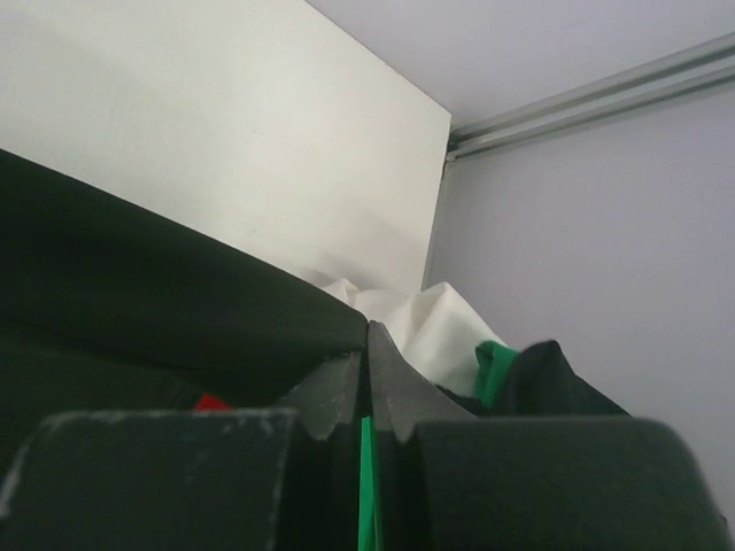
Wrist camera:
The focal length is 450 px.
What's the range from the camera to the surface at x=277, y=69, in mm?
377 mm
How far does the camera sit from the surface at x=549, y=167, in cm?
47.5 cm
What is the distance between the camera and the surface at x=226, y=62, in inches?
13.7 in
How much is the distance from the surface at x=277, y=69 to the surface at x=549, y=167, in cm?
29.3 cm
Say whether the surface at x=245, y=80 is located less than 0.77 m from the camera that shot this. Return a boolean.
true
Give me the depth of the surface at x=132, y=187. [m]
0.304 m
